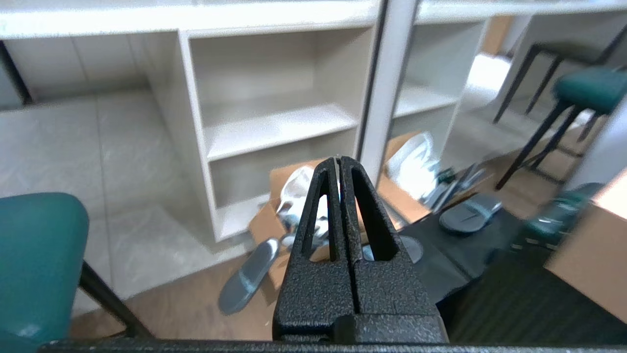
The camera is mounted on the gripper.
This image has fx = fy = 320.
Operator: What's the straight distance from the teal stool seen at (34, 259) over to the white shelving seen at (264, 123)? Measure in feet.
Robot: About 2.4 feet.
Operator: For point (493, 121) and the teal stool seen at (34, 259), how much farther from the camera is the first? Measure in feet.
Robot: About 5.9 feet.
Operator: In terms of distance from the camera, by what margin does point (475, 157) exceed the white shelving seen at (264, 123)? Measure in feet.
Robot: About 2.8 feet.
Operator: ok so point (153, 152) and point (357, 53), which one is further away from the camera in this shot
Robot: Point (153, 152).
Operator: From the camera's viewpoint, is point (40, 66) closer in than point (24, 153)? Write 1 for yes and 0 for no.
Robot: 0
